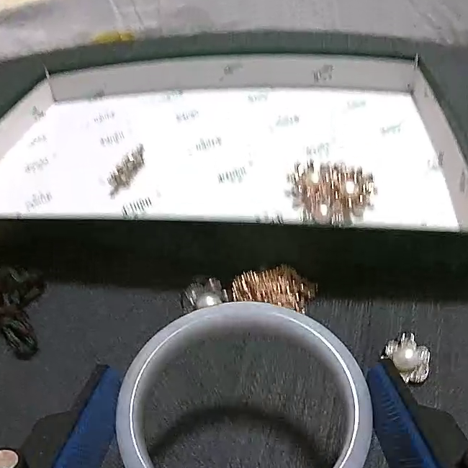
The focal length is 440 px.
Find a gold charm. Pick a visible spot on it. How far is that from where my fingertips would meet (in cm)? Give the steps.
Where the fingertips would meet: pixel (248, 382), depth ≈ 12.9 cm
Gold charm: pixel (280, 285), depth ≈ 18.5 cm
Ahead = object depth − fingertip depth = 18.5 − 12.9 = 5.6 cm
Right of the fingertips ≈ 1.4 cm
Down from the fingertips ≈ -2.6 cm
Total distance = √(ahead² + right² + down²) = √(5.6² + 1.4² + (-2.6)²) = 6.3 cm
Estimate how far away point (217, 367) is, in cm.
17.2
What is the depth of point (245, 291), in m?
0.185
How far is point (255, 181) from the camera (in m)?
0.252
